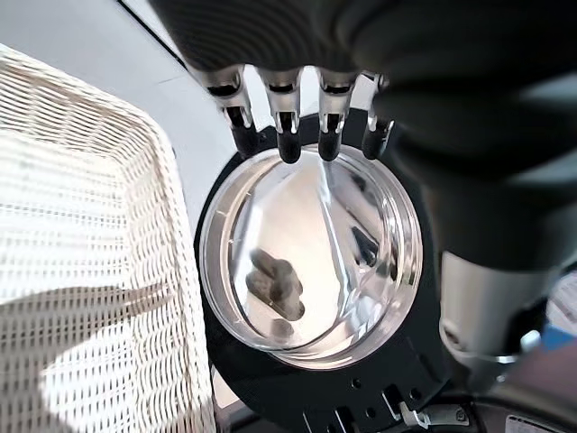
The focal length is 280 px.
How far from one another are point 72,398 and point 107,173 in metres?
0.24

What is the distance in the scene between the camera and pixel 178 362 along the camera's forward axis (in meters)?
0.27

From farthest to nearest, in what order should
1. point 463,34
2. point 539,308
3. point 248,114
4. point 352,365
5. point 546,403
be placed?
1. point 352,365
2. point 546,403
3. point 248,114
4. point 539,308
5. point 463,34

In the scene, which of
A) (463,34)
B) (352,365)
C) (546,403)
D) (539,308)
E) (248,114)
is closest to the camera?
(463,34)

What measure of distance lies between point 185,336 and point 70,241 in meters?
0.15

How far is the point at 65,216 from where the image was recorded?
29.2 cm

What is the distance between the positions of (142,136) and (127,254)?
0.14 m

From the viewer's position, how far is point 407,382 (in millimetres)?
292

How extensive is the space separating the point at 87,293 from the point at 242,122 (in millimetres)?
252

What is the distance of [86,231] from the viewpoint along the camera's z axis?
302 millimetres

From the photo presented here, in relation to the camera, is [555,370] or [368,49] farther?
[555,370]

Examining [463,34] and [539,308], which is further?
[539,308]

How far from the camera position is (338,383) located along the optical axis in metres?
0.32

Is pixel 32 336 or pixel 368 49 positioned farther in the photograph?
pixel 32 336

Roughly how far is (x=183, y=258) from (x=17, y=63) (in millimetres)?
226

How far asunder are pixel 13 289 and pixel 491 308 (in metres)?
0.34

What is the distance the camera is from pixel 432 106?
0.06 m

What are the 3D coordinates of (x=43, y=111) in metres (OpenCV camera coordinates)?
(-0.252, -0.121, 0.284)

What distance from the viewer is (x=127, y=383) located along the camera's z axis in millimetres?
277

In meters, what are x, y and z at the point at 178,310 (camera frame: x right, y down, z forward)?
(-0.121, 0.082, 0.294)

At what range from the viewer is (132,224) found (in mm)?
332

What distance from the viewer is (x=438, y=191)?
0.210 feet

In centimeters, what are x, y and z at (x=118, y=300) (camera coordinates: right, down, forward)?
(-18.8, 7.4, 30.3)
